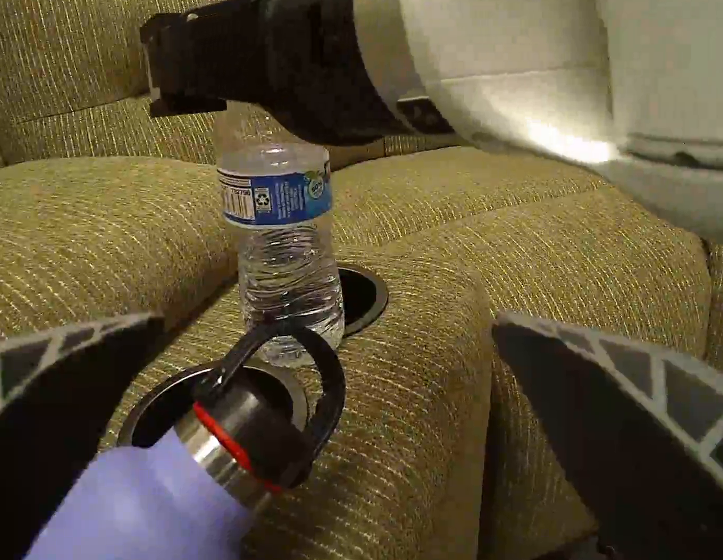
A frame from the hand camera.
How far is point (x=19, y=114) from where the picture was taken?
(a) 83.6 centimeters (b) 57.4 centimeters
(b) 57.4 centimeters
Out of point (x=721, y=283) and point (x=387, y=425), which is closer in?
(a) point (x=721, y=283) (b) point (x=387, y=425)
(b) point (x=387, y=425)
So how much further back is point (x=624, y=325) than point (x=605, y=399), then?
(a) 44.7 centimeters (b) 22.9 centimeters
(a) 44.7 centimeters
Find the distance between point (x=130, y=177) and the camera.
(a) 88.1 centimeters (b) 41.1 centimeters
(b) 41.1 centimeters
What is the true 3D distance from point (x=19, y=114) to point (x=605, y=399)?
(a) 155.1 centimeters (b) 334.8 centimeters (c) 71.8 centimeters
(c) 71.8 centimeters
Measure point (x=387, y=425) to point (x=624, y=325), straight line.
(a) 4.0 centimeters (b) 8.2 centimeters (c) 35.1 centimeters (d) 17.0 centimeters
(c) 35.1 centimeters
